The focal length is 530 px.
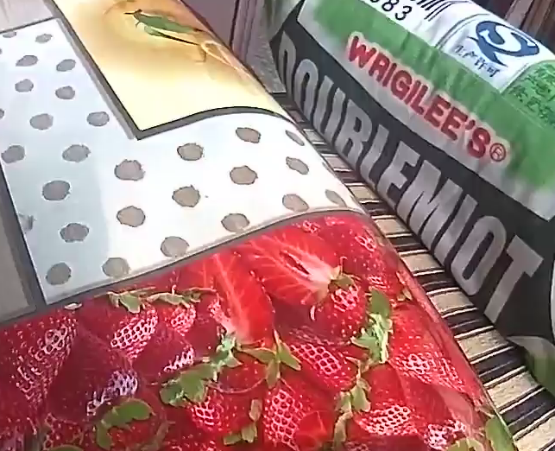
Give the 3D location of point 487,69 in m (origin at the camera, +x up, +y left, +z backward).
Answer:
(0.129, -0.173, -0.397)

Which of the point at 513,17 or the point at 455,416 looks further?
the point at 513,17

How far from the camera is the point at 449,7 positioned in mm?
440

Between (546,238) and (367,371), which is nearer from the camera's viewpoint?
(367,371)

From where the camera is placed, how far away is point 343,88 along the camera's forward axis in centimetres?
49.7

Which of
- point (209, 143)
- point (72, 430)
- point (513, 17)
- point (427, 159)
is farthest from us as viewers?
point (513, 17)

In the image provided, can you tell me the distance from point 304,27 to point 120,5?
11.69 inches

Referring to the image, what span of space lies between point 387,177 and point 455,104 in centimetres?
9.9

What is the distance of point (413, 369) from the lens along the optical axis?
0.138m

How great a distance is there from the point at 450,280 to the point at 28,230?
0.371 m

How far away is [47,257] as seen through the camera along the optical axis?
13.9 cm

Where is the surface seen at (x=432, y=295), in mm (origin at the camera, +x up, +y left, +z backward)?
(-52, -127, -417)

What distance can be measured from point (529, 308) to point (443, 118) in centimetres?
16.2

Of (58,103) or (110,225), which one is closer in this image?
(110,225)

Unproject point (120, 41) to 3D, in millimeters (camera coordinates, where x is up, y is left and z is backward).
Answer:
(84, 66, -222)

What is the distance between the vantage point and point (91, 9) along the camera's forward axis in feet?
0.796

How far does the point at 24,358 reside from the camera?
11.7cm

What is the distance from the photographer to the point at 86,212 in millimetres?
153

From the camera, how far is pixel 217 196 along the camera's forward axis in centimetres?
16.6

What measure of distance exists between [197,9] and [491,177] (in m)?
0.791

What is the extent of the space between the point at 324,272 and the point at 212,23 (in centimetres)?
99.5

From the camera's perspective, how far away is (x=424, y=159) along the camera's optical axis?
1.452 ft

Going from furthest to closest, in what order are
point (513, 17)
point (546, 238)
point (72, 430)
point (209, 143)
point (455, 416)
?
point (513, 17) > point (546, 238) > point (209, 143) > point (455, 416) > point (72, 430)
